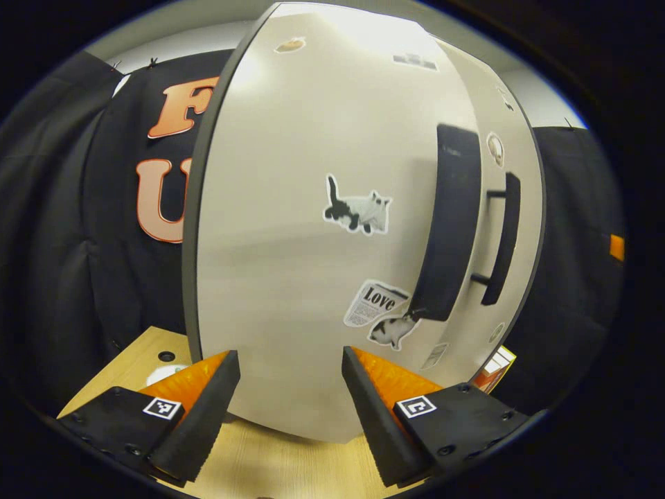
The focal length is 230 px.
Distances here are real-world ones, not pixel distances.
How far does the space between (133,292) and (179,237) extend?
360 mm

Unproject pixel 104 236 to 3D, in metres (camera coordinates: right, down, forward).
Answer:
(-0.804, -0.058, 0.476)

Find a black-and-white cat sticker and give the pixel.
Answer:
(358, 210)

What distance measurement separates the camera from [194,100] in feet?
1.547

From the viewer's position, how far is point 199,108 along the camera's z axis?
482 millimetres

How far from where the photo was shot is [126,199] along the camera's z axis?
0.485 metres

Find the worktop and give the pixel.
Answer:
[270, 464]

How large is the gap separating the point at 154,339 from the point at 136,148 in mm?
765

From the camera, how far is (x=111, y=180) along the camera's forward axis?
452 millimetres

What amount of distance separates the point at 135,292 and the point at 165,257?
24.3 cm

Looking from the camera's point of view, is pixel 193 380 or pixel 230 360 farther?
pixel 230 360

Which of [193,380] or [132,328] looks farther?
[132,328]

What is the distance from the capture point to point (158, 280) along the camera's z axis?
56.9 cm

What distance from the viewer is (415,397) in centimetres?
7.8

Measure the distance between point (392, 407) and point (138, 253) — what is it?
0.818 metres

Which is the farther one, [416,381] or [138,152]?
[138,152]

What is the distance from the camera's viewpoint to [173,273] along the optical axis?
0.576 metres

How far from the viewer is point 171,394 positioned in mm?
62

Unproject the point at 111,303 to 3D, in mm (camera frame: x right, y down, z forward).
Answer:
(-817, 242, 497)
